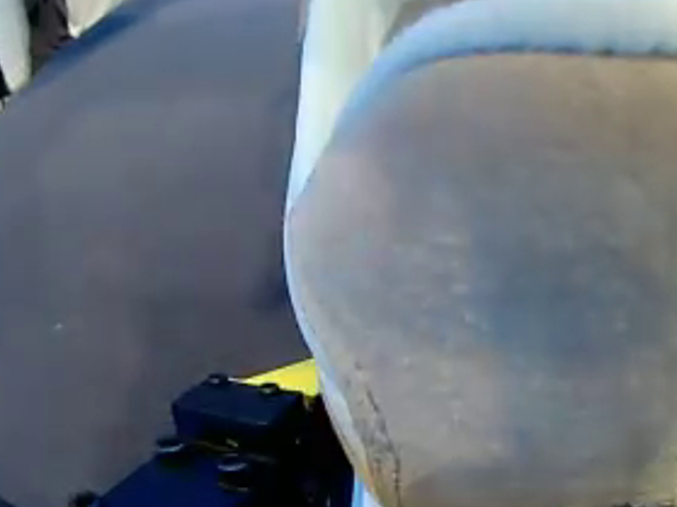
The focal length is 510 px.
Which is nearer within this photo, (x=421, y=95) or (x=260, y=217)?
(x=421, y=95)

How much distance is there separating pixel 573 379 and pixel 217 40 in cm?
36.0

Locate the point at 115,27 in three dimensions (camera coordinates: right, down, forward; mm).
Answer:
(-238, -195, 435)

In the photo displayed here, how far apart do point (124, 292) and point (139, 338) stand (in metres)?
0.025

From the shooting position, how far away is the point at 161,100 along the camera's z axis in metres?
0.300

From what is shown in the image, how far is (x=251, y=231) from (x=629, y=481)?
0.562 feet

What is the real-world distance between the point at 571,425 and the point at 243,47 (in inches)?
13.03

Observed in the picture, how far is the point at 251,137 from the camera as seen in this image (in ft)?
0.816

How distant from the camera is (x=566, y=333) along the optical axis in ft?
0.155

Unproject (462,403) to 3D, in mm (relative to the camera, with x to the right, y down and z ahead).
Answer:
(13, 17, 55)

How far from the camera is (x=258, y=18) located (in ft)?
1.180

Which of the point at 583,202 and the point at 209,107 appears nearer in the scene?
the point at 583,202

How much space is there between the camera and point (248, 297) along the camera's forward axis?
182 mm

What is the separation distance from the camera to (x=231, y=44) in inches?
13.19

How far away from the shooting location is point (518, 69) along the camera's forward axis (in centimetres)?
4.1

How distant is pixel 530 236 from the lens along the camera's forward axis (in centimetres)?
4.5

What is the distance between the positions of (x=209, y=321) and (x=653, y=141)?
16.3 cm

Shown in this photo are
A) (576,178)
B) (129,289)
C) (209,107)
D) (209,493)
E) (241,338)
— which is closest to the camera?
(576,178)

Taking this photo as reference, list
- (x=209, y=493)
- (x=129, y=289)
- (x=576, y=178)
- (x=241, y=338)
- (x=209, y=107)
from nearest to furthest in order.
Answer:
(x=576, y=178) → (x=209, y=493) → (x=241, y=338) → (x=129, y=289) → (x=209, y=107)

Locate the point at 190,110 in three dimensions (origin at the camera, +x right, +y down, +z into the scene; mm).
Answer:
(-90, -76, 282)

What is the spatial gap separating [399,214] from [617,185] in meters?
0.021

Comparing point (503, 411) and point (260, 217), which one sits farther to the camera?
point (260, 217)

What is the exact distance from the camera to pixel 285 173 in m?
0.223
